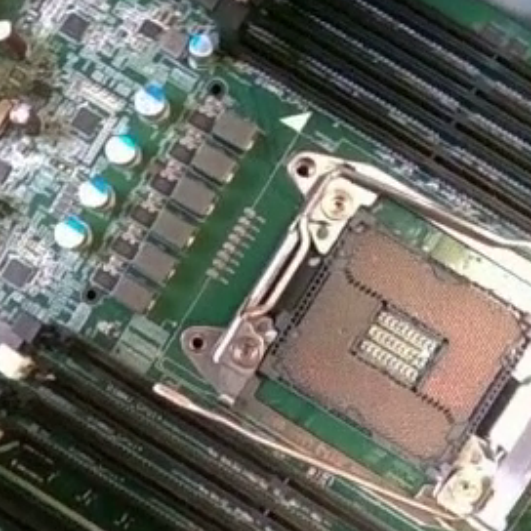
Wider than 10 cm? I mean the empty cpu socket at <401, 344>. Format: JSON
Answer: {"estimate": false}
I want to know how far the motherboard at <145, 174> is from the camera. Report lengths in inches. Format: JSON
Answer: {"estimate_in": 8.4}
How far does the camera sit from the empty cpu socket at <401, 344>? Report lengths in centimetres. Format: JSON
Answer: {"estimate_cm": 21.1}
